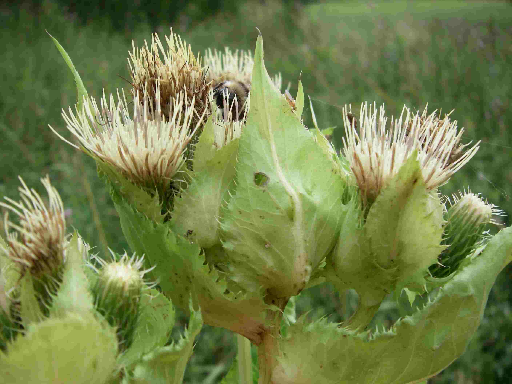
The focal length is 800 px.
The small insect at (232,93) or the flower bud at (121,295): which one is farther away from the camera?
The small insect

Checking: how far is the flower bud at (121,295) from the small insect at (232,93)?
About 0.070 metres

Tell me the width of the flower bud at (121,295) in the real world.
About 0.011 metres

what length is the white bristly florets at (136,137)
About 0.035 metres

